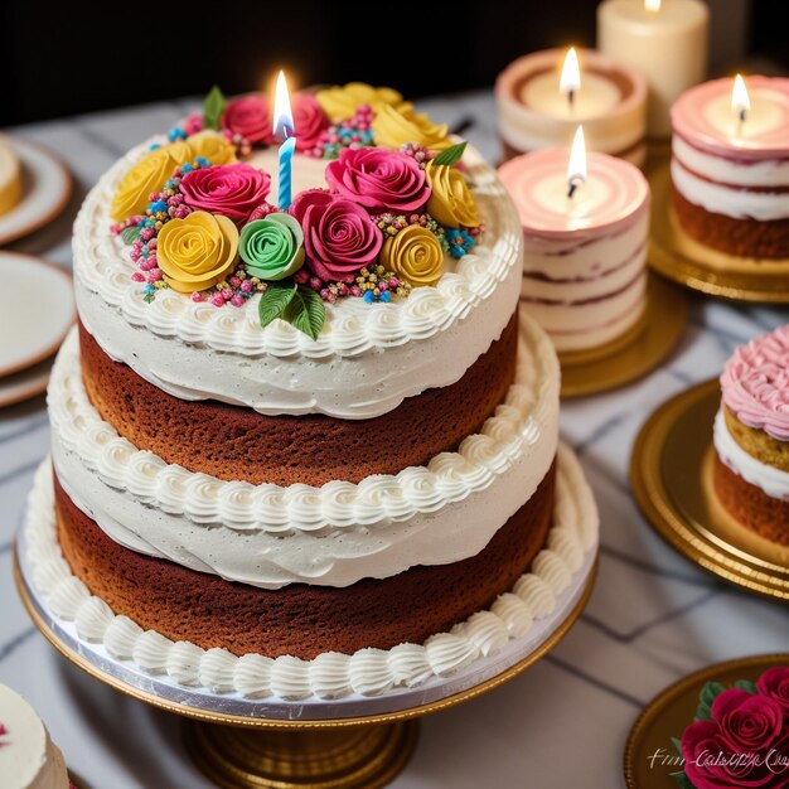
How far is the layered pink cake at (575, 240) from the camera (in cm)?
240.8
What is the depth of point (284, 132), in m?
1.73
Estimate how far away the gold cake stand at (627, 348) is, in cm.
251.0
